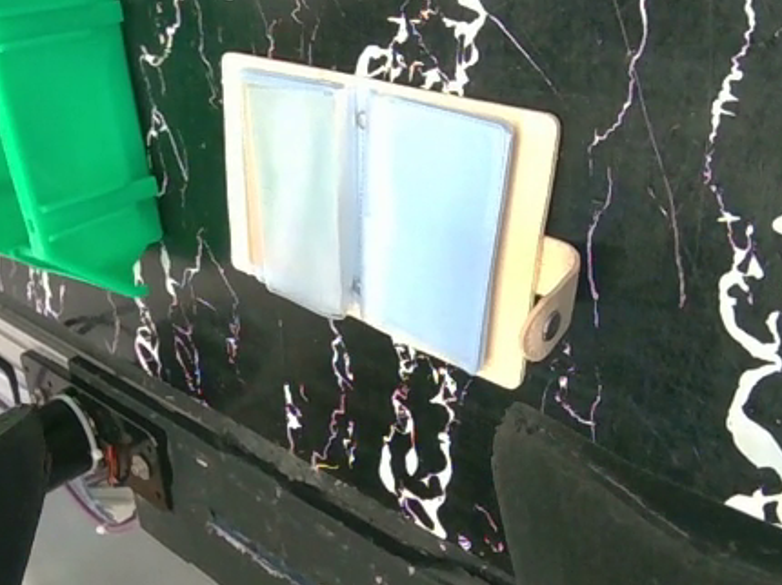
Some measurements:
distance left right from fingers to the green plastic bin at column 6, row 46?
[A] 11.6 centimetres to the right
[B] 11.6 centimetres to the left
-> B
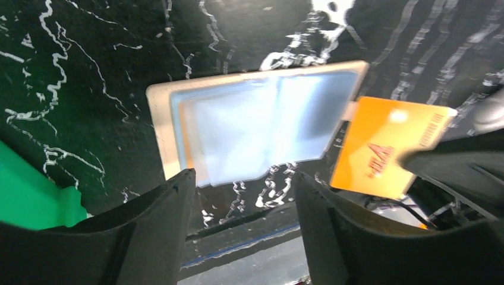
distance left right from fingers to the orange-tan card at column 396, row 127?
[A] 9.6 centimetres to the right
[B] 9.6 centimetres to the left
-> A
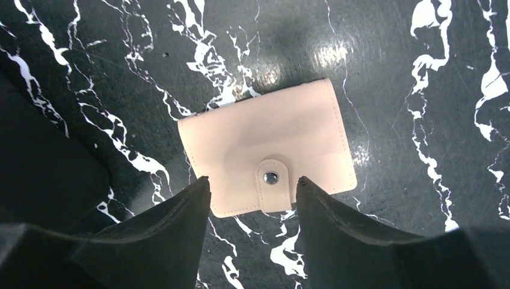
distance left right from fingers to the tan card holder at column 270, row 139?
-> 1.2 centimetres to the right.
